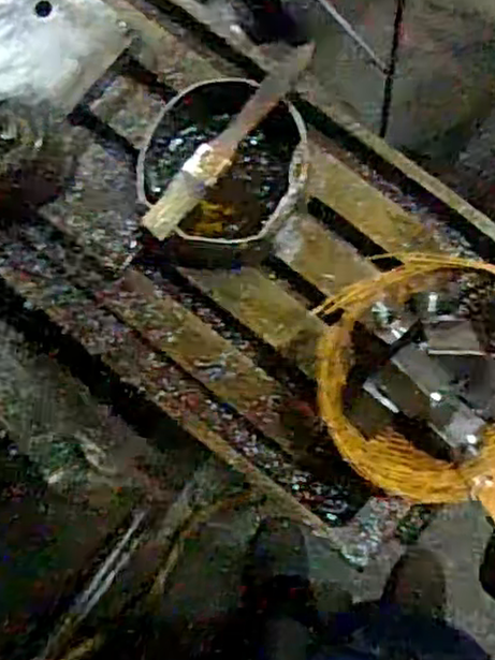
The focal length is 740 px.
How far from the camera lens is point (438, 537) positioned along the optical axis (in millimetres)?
454

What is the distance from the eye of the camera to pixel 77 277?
510 millimetres

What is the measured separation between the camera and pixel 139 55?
52.9cm

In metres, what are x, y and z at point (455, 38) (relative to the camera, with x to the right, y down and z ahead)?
(0.440, -0.616, 1.518)

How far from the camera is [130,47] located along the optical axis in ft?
1.716

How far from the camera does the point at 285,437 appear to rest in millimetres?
500

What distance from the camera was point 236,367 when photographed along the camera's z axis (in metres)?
0.507

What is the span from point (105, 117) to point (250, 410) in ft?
0.741

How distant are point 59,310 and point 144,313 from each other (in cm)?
6.1

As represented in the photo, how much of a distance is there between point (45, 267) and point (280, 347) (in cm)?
17.0

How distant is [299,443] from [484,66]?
49.94 inches

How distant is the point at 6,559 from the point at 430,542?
10.84 inches

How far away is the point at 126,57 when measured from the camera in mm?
522

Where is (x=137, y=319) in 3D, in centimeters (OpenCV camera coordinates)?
(-7.3, -0.7, 49.9)

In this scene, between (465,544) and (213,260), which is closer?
(465,544)

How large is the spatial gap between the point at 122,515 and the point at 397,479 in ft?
0.654

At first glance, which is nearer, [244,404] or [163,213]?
[163,213]

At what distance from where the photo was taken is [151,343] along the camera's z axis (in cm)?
50.0

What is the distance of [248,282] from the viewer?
497mm

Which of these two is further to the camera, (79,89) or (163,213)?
(79,89)

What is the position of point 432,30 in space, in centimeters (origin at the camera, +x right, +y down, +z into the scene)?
(39.7, -64.4, 155.1)
